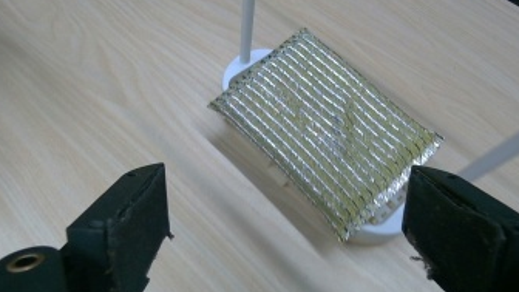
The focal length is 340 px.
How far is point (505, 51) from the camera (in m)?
0.31
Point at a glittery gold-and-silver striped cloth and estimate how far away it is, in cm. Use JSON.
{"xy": [342, 139], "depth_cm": 21.4}
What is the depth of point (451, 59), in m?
0.31
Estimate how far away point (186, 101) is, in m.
0.27
